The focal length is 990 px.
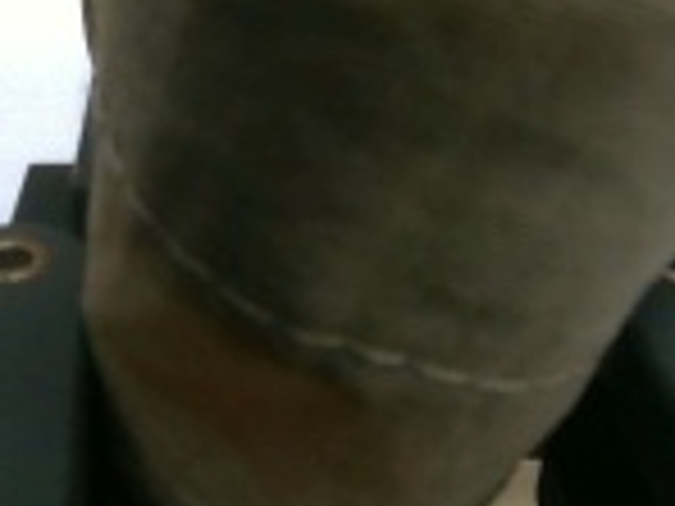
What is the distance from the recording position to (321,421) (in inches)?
2.52

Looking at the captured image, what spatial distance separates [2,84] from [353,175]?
0.342 m

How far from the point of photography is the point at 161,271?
2.44 inches

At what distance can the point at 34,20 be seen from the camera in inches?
15.18

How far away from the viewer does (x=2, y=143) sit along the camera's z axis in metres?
0.348

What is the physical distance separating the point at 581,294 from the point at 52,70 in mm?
347

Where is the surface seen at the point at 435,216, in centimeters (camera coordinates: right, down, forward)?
(0.5, -0.2, 5.4)

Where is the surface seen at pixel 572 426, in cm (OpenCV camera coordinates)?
(2.0, 1.5, 8.9)

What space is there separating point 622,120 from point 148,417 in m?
0.038

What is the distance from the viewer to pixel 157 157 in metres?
0.057

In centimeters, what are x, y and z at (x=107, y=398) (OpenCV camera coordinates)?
(-1.7, 1.1, 7.1)

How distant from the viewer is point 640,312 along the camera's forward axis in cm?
8.1

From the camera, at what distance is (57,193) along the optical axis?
3.94 inches

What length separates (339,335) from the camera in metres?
0.060

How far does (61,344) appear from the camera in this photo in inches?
2.78

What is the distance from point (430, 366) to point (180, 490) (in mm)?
22
